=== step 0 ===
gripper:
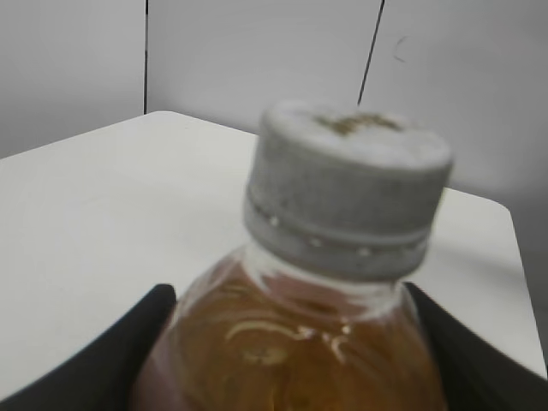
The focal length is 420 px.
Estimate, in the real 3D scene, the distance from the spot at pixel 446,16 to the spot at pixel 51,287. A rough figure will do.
0.57 m.
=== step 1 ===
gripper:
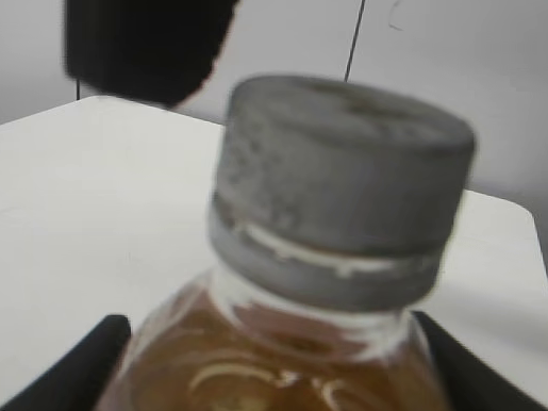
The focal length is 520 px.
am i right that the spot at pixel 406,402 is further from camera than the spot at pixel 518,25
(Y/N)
N.
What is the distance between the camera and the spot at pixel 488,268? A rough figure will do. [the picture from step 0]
0.45 m.
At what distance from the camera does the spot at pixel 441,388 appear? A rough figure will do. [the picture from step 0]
0.09 m.
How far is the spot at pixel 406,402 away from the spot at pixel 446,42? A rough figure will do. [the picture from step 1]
0.58 m.
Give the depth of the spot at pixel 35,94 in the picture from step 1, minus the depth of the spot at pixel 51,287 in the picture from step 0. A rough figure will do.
0.39 m.
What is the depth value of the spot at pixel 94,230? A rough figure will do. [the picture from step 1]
0.42 m.
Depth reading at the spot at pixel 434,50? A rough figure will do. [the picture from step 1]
0.63 m.
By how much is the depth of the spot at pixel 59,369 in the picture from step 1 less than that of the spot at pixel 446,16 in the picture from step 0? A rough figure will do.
0.49 m.
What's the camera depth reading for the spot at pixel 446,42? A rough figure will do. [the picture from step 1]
0.62 m.
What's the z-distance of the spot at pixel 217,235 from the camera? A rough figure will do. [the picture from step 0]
0.42 m.
